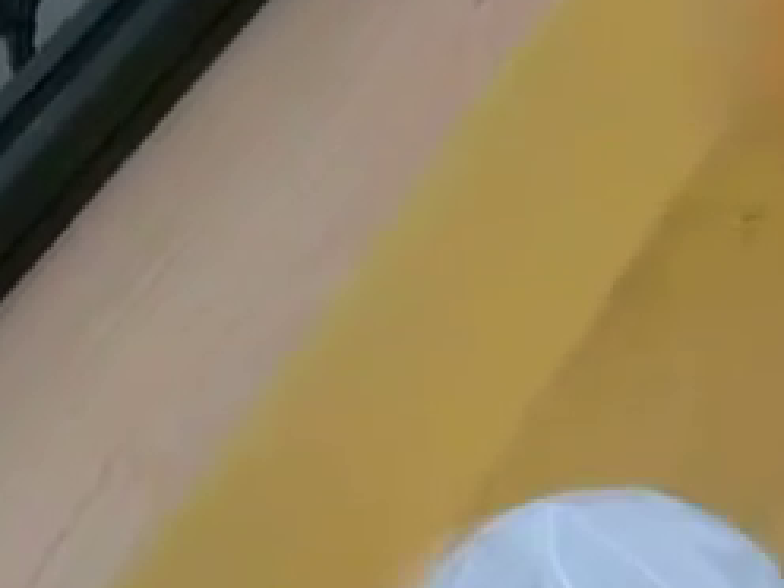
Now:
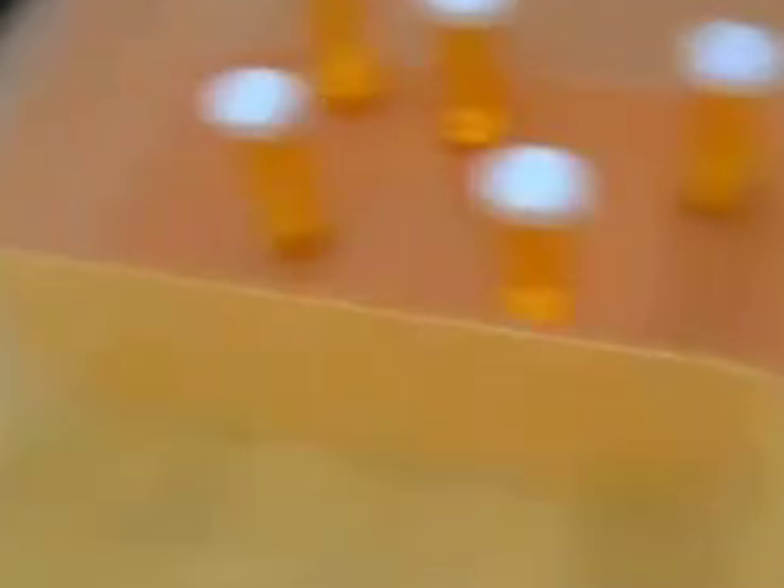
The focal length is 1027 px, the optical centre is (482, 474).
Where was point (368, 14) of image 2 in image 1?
out of view
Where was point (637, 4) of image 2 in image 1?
out of view
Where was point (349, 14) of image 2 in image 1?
out of view
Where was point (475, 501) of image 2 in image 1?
out of view
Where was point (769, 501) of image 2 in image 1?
out of view
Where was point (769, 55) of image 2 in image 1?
out of view
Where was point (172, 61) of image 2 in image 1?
out of view
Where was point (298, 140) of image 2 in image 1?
out of view
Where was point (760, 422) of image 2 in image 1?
out of view
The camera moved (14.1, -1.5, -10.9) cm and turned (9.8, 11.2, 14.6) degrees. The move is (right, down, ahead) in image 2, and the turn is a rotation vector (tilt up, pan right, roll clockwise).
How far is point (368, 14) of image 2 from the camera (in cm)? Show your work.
Same point in image 1: out of view, so can't triangulate
Depth ≈ 37.8 cm
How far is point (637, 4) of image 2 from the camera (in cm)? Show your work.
Same point in image 1: out of view, so can't triangulate
Depth ≈ 37.7 cm
